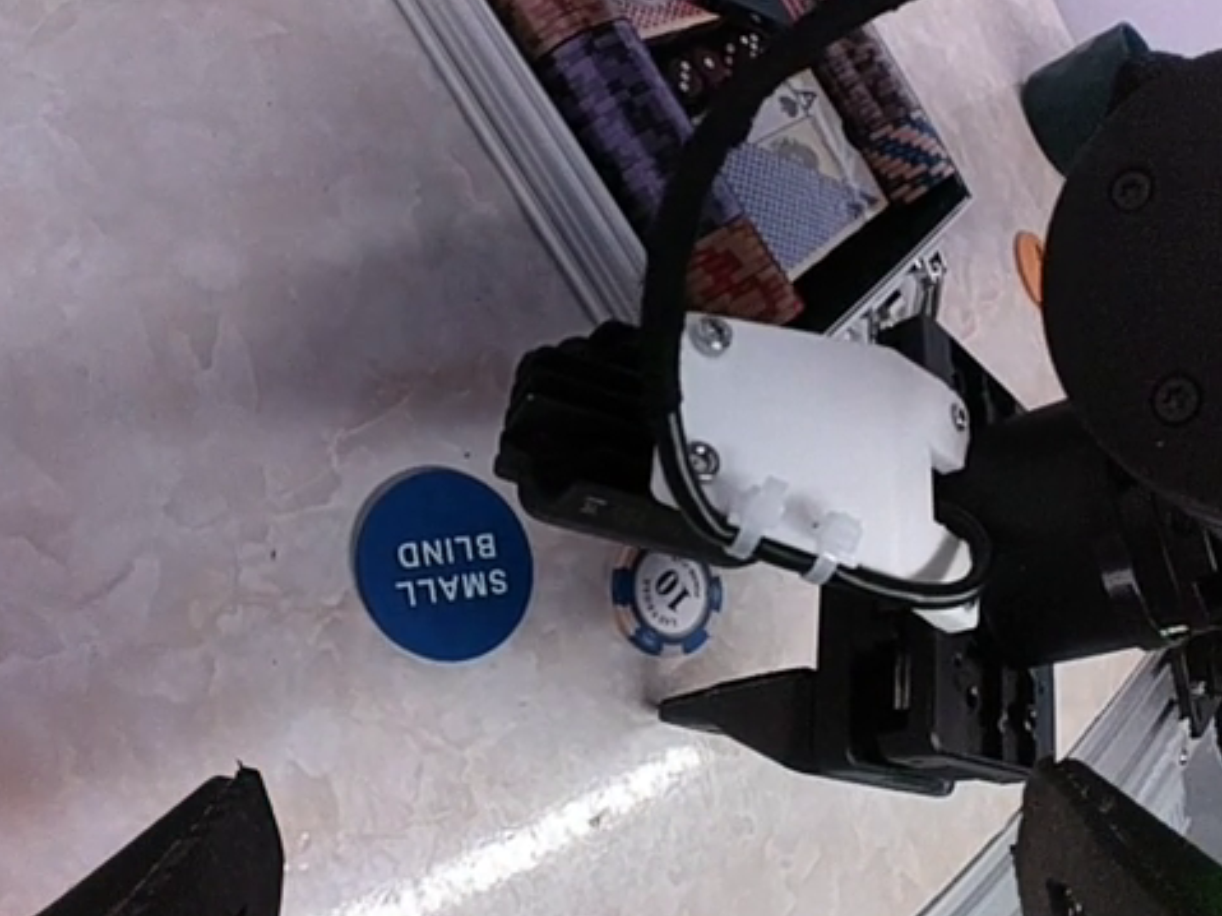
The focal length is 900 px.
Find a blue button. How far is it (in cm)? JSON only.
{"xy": [440, 547], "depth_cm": 22.2}
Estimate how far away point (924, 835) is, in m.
0.307
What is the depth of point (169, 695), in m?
0.174
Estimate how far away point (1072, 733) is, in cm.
38.8
